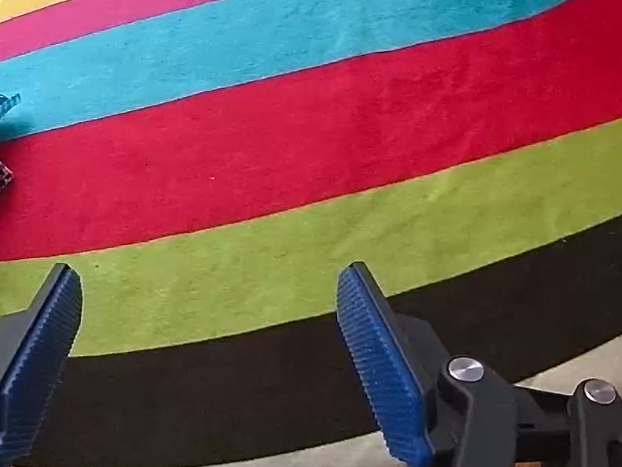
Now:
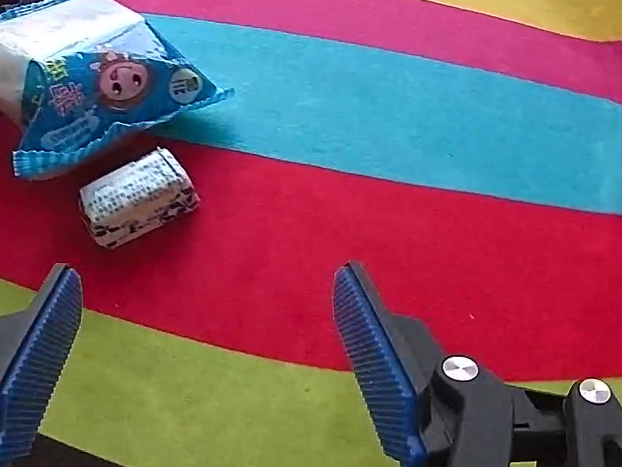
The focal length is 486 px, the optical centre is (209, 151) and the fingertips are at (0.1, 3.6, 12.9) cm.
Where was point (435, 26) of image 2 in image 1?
out of view
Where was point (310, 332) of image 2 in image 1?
[92, 228]
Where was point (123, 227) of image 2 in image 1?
out of view
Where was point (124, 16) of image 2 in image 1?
out of view
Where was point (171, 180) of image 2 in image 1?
out of view
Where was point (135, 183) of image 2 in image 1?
out of view
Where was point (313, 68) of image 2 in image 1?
[80, 57]
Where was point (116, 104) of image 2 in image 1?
out of view
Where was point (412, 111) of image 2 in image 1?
[156, 54]
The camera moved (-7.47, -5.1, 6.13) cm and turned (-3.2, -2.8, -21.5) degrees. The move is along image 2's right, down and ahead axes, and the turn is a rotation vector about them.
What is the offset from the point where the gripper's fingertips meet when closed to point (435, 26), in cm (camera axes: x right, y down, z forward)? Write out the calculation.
In image 1: out of view, so can't triangulate
Estimated depth ≈ 20.6 cm
Right of the camera ≈ 10.7 cm
Down from the camera ≈ -5.9 cm
From the fingertips = (right, down, depth) - fingertips = (10.7, -5.9, 20.6) - (0.1, 3.6, 12.9) = (10.6, -9.5, 7.7) cm
Would the fingertips close on that exact spot? no
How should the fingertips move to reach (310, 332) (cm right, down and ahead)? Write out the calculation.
In image 1: (92, 228)
Lens distortion: significant, but it mostly cancels in the depth
With the camera's turn undone = (92, 228) rotated by (3.2, 2.8, 21.5) degrees = (102, 157)
Shift in x = 102 - 310 = -208 px
Pixels from centre = 102 - 209 = -107 px
Depth = (focal length × move right - pixels from centre × move ahead) / shift = (486 × (-7.47) - (-107) × 6.13) / (-208) = (-3630.42 - (-655.91)) / (-208) = -2974.51 / (-208) = 14.3 cm
Right of the camera ≈ 3.2 cm
Down from the camera ≈ 5.7 cm
From the fingertips = (right, down, depth) - fingertips = (3.2, 5.7, 14.3) - (0.1, 3.6, 12.9) = (3.1, 2.1, 1.4) cm
Would the fingertips close on that exact spot? no
